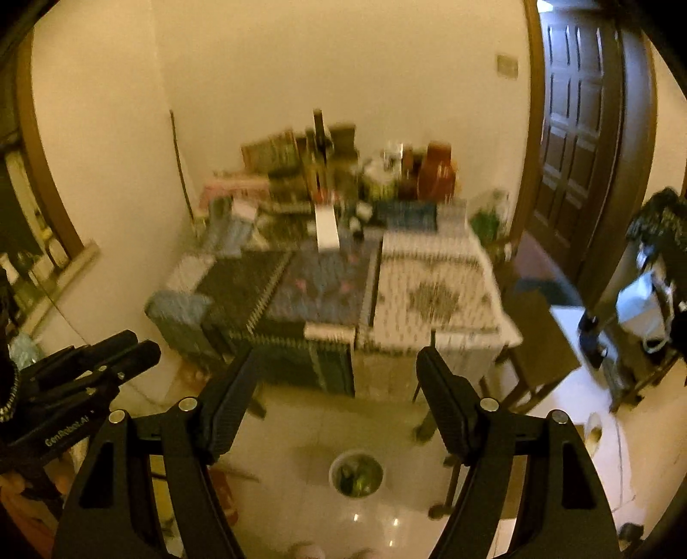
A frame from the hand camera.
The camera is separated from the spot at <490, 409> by 69 mm.
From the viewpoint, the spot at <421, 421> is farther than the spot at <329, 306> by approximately 459 mm.
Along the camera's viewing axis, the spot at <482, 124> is 730 mm out.
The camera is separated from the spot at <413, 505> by 679 mm.
